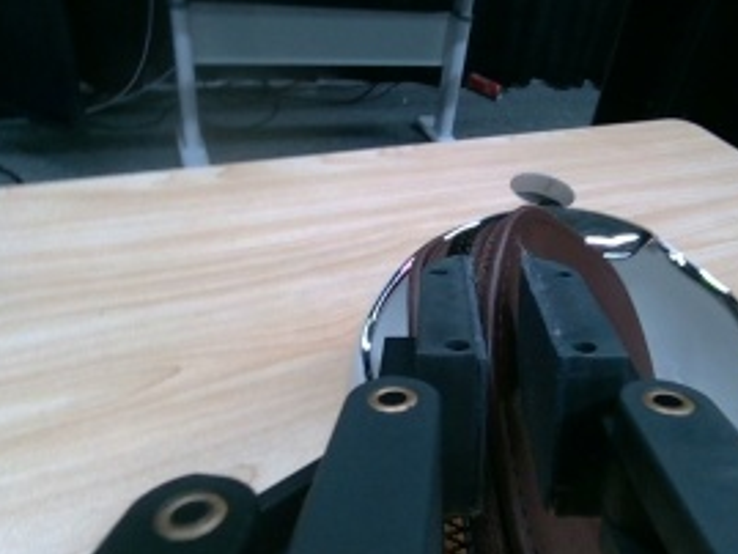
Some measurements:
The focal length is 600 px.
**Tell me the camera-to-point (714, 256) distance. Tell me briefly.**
39.2 centimetres or so.

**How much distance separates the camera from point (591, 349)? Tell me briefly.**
Estimated at 7.7 centimetres.

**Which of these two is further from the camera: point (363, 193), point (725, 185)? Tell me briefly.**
Point (725, 185), I'd say.

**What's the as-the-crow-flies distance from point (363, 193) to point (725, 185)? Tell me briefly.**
It's about 31.6 centimetres.

